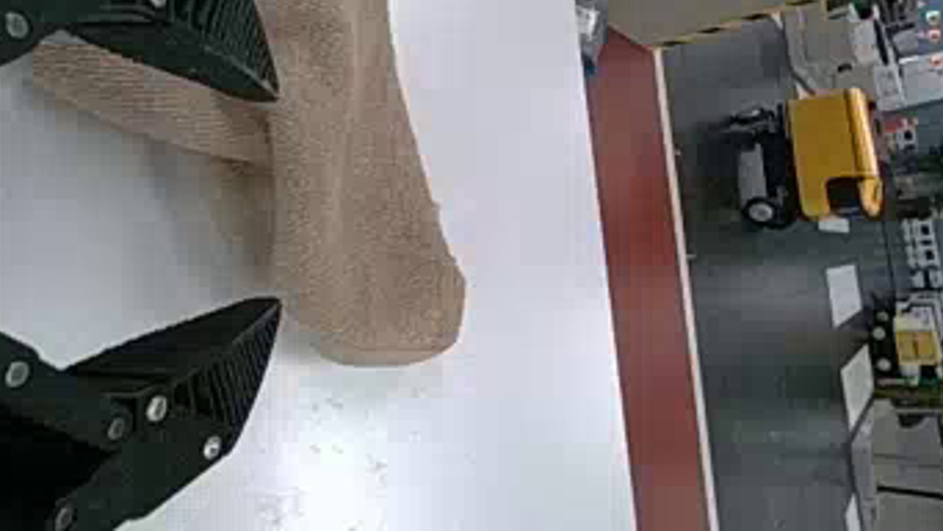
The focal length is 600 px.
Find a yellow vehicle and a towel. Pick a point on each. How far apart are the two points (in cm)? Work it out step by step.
Yellow vehicle: at (811, 172), depth ≈ 350.2 cm
Towel: at (324, 203), depth ≈ 25.6 cm
Difference in the image plane ≈ 192.9 cm
Depth difference = 350.2 − 25.6 = 324.6 cm
Straight-line distance = √(difference in the image plane² + depth difference²) = √(192.9² + 324.6²) = 377.6 cm
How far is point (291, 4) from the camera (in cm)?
26.0
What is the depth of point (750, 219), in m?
3.79
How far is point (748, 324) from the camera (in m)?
3.57
